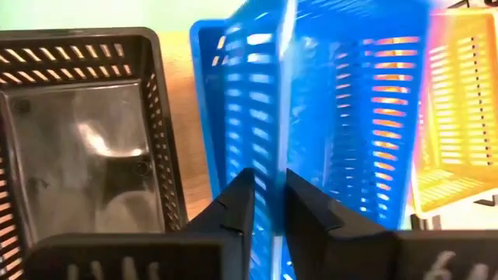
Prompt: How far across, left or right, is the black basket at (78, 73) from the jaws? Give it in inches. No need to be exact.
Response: Best guess: 5 in left.

